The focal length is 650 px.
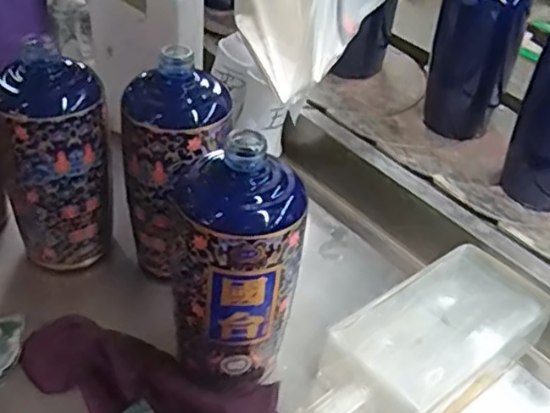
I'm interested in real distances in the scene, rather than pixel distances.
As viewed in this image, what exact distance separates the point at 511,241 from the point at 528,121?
114 mm

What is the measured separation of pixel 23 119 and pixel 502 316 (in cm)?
37.5

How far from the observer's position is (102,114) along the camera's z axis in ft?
1.599

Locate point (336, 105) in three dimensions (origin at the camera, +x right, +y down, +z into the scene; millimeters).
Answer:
(68, -112, 726)

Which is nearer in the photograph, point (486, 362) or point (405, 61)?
point (486, 362)

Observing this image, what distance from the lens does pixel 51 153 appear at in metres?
0.468

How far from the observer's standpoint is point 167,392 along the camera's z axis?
17.05 inches

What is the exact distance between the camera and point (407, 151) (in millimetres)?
681

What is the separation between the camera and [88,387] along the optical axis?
1.493ft

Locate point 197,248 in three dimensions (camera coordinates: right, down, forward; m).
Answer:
(-0.046, 0.025, 0.383)

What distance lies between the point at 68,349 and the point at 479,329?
0.296m

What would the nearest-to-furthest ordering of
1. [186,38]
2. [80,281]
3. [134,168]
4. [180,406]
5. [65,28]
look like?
1. [180,406]
2. [134,168]
3. [80,281]
4. [186,38]
5. [65,28]

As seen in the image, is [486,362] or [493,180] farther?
[493,180]

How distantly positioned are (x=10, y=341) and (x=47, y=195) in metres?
0.112

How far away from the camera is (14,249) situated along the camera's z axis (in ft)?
1.868

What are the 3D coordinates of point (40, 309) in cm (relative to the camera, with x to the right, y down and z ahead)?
(-18.6, 8.2, 50.8)

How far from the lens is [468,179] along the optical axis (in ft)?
2.163

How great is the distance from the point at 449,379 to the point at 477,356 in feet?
0.102

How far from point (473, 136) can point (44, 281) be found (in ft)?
1.530

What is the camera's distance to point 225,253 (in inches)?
14.87

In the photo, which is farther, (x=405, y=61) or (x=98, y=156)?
(x=405, y=61)

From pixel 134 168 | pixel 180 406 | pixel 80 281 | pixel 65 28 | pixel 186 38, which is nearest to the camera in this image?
pixel 180 406

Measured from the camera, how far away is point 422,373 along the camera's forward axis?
43.8 cm
